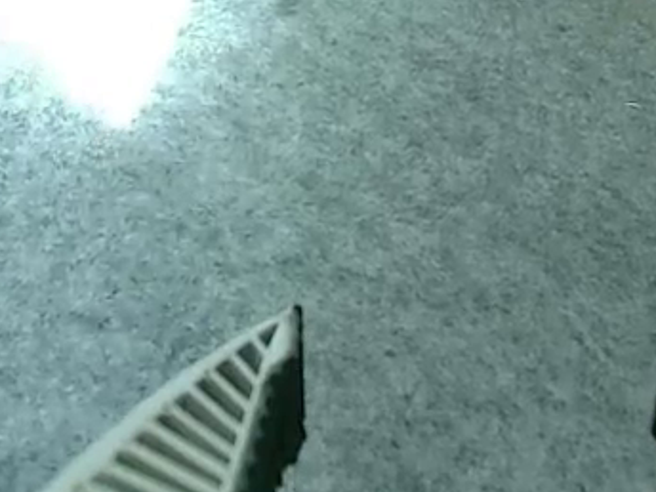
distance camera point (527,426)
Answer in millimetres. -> It's roughly 214 mm from the lens.
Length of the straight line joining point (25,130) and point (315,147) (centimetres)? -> Roughly 7.1 cm.
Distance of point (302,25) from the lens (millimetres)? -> 242 mm or so.
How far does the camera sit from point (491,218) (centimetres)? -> Roughly 23.4 cm from the viewpoint.
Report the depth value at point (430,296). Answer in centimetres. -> It's about 22.1 cm away.
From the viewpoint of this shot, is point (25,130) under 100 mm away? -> no
